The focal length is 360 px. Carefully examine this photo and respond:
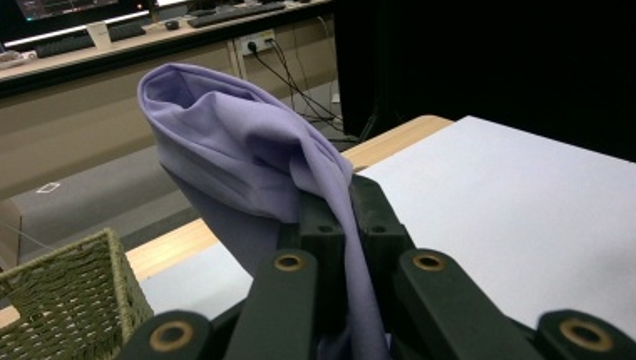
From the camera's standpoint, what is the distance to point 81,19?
5.062ft

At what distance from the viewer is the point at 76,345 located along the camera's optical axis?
13.45 inches

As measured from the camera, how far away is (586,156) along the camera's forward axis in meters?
0.534

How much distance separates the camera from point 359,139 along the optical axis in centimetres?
169.4

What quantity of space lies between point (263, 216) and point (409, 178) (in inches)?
17.88

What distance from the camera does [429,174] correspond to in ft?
1.782

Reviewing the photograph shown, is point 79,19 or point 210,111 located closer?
point 210,111

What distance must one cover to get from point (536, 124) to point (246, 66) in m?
1.190

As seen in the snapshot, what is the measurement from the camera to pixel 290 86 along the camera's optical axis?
1822mm

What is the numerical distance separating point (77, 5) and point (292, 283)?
1938 millimetres

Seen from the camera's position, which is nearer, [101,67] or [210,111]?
[210,111]

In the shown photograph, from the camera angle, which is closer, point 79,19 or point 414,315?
point 414,315

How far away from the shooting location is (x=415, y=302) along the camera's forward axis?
6.4 cm

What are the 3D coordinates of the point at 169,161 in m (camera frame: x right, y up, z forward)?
(-0.052, 0.006, 0.126)

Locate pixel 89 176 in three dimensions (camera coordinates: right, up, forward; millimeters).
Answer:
(-1390, 20, 2148)

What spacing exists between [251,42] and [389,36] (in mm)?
611

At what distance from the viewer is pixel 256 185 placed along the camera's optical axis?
112mm

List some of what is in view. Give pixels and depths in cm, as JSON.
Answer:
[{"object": "cloth", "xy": [238, 146], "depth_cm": 11.2}, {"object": "woven green basket", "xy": [59, 305], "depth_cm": 31.9}]
